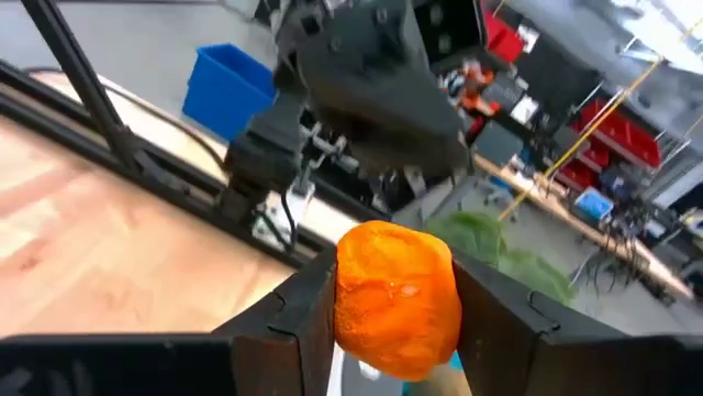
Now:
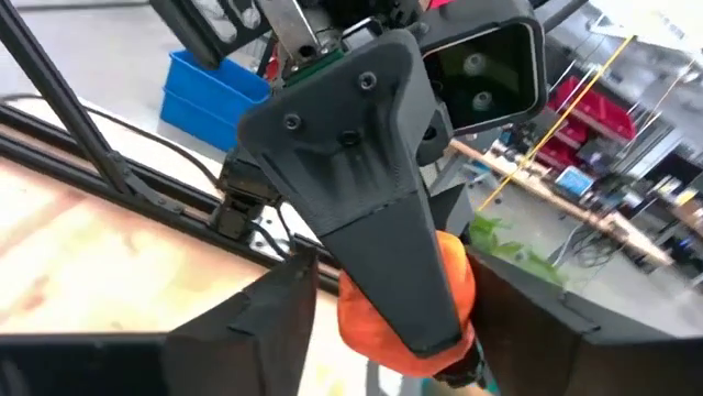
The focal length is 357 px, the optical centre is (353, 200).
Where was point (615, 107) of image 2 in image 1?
[642, 133]
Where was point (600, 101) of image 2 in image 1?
[625, 126]
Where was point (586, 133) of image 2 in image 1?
[609, 157]
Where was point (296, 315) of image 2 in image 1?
on the gripper
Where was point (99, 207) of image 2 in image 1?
[105, 180]
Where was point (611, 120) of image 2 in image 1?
[636, 146]
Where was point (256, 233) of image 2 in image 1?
[259, 220]
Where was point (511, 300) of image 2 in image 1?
on the gripper
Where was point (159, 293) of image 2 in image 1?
[155, 268]
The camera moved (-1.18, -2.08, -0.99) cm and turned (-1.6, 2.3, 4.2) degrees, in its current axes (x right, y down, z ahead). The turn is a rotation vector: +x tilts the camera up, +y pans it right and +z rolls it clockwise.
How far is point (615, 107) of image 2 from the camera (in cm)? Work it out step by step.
Match in image 1: (642, 133)
Lens distortion: small
Corrected for the turn = (642, 133) rotated by (1.6, -2.3, -4.2) degrees = (615, 105)
Parallax in y = 105 - 107 = -2 px, too small to triangulate
Depth: about 375.9 cm
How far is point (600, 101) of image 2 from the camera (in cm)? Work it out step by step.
Match in image 1: (625, 126)
Lens distortion: small
Corrected for the turn = (625, 126) rotated by (1.6, -2.3, -4.2) degrees = (598, 99)
Parallax in x = 598 - 600 = -2 px, too small to triangulate
Depth: about 376.4 cm
